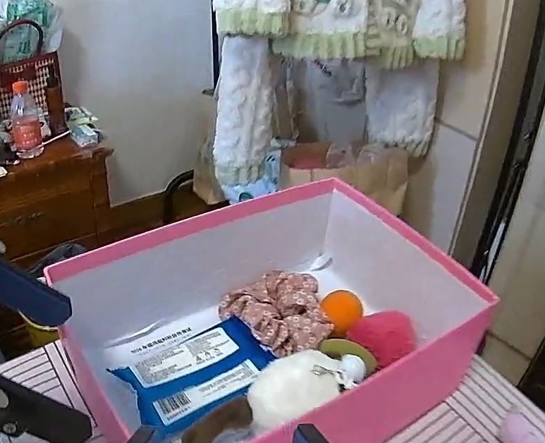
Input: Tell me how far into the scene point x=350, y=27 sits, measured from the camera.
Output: 0.978 m
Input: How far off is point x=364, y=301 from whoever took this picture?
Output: 0.509 m
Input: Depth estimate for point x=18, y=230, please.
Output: 1.086 m
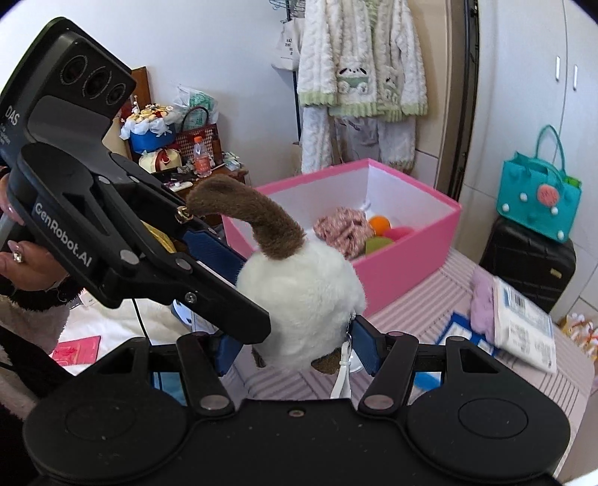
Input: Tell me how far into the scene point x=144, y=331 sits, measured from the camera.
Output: 0.592 m
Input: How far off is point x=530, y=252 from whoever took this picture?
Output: 0.661 m
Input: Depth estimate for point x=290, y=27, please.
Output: 1.034 m
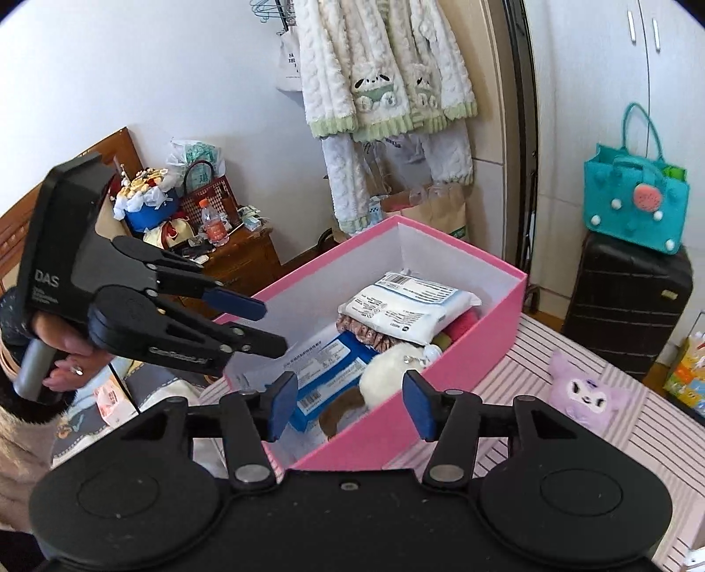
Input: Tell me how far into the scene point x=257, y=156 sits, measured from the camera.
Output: 1.308 m
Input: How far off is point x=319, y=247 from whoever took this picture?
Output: 1.679 m
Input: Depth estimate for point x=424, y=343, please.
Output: 0.315 m
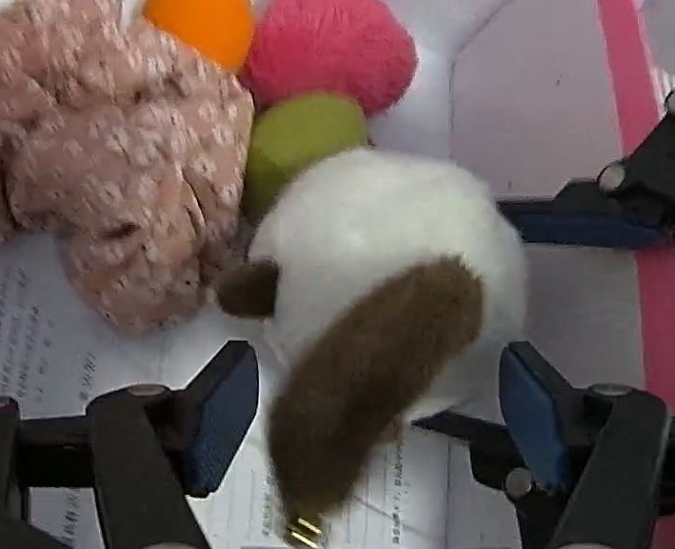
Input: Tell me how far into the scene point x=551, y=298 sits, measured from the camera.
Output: 0.210 m
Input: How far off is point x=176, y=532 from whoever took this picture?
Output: 0.069 m
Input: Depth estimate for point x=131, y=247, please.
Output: 0.188 m
